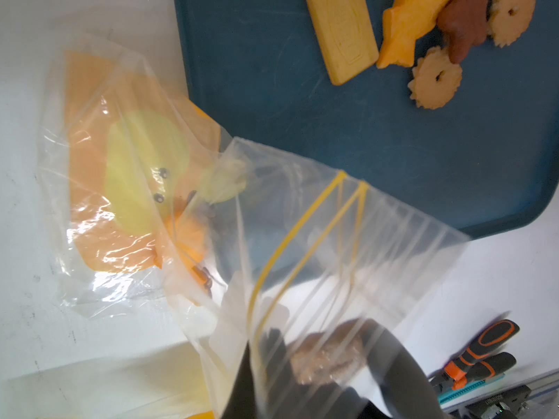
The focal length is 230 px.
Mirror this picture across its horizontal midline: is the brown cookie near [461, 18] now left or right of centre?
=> Right.
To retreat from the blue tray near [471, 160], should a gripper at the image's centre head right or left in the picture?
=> Left.
